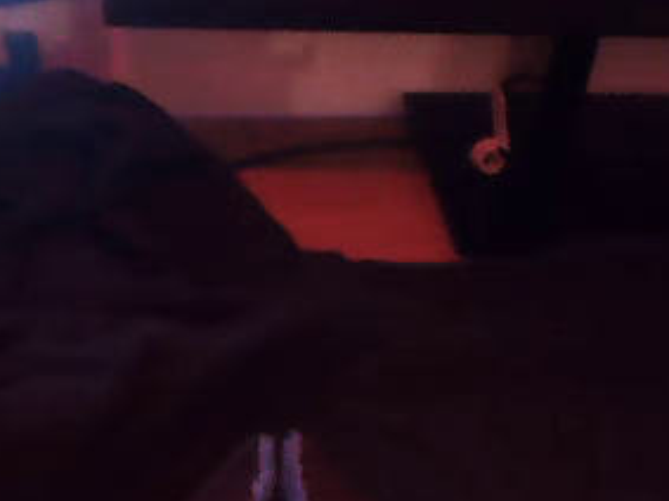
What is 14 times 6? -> It's 84
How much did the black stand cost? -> Can't tell from a photo
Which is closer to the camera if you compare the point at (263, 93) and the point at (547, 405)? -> the point at (547, 405)
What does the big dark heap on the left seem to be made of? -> It seems to be made of fabric.
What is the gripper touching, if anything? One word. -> Unclear
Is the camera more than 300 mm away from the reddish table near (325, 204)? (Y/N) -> Y
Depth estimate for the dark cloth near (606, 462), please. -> 431 mm
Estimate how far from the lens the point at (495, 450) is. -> 430 mm
